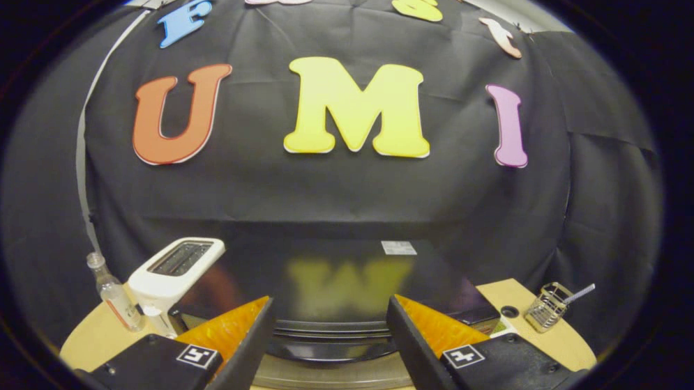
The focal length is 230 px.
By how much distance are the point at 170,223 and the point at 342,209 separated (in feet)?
1.47

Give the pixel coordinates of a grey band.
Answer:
(328,377)

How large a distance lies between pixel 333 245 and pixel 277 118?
0.36m

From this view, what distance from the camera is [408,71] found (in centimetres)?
51.0

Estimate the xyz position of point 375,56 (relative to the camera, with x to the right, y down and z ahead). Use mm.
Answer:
(84, -440, 493)

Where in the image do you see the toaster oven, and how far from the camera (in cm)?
(328, 276), 24.5 cm

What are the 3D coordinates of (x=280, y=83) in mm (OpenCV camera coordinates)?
(-157, -323, 473)

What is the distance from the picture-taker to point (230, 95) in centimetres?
44.9

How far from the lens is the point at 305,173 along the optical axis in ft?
1.65

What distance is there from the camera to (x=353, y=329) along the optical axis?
0.15 metres

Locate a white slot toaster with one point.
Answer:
(174, 273)

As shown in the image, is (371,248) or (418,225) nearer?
(371,248)

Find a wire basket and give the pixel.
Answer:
[547,306]

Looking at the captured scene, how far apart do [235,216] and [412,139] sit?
47.8 cm

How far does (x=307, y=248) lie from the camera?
0.33m

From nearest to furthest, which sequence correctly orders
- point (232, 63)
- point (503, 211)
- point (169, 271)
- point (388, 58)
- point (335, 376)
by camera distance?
point (335, 376)
point (169, 271)
point (232, 63)
point (388, 58)
point (503, 211)

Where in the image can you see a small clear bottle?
(111, 297)

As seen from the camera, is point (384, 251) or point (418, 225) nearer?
point (384, 251)

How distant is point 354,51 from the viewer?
48.4 centimetres

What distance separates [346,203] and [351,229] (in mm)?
72

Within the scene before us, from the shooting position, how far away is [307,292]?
20.8 cm

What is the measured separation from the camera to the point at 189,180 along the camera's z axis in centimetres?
44.8
